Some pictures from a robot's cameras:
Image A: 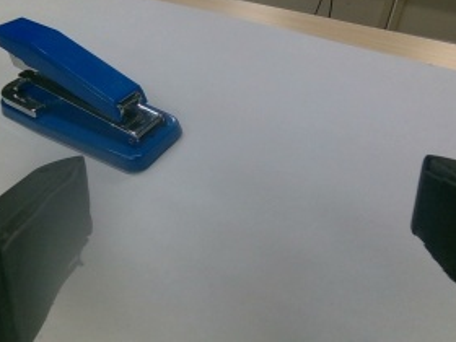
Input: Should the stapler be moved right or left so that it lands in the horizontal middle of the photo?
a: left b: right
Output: b: right
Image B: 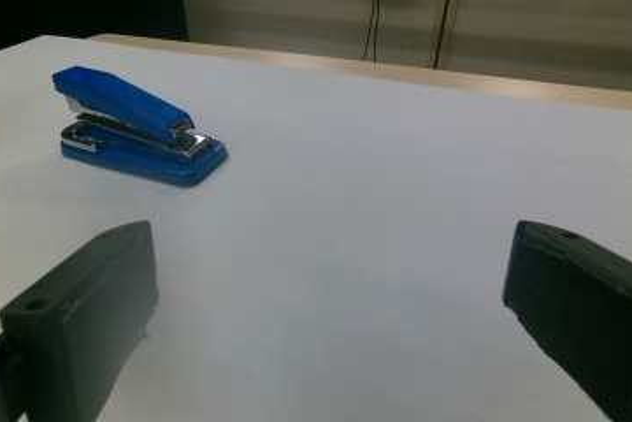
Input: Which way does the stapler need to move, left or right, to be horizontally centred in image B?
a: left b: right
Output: b: right
